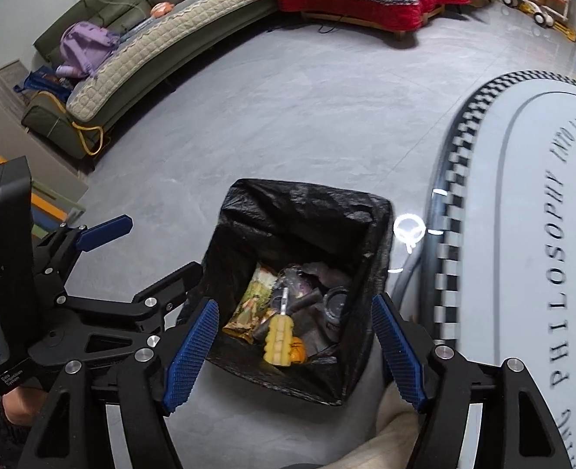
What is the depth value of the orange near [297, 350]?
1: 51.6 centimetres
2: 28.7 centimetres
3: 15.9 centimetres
1

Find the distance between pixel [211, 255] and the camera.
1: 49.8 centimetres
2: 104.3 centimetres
1

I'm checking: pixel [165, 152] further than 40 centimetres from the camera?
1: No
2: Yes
2

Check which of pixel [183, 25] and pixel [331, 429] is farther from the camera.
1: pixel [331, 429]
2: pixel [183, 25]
2

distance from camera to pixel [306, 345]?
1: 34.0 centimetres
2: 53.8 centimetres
2

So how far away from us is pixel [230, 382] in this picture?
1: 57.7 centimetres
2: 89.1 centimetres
1

